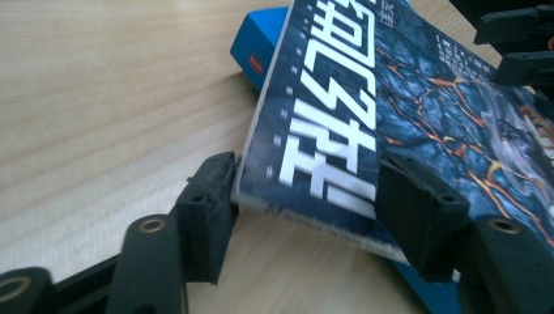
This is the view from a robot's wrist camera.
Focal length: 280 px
Looking through the camera, point <167, 73> is about 6.4 in away.
Point <201, 39> appears at a camera distance of 7.2 in.
The 3D distance between point <167, 73> and point <403, 119> comes to 5.1 in.
Point <255, 174> is at a depth of 3.1 in.
